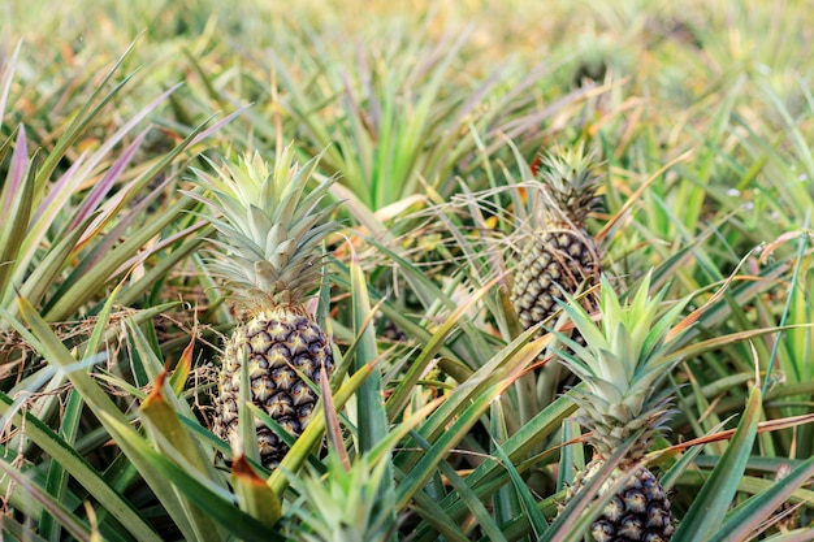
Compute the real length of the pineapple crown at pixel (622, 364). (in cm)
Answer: about 16.2 cm
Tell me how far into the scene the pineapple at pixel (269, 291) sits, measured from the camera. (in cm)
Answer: about 124.2 cm
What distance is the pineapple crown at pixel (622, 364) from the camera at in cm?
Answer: about 109.0 cm
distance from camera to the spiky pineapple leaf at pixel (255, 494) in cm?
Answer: about 102.4 cm
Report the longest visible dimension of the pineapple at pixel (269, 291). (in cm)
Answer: about 31.1 cm
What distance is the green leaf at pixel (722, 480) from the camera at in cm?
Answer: about 112.2 cm
